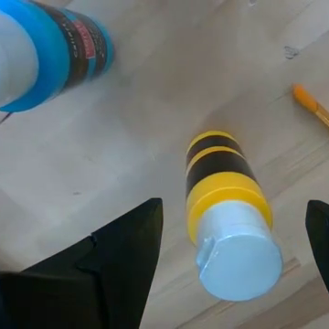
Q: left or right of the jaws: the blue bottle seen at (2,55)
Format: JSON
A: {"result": "left"}
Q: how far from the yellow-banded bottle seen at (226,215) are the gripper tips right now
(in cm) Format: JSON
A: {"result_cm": 1.3}
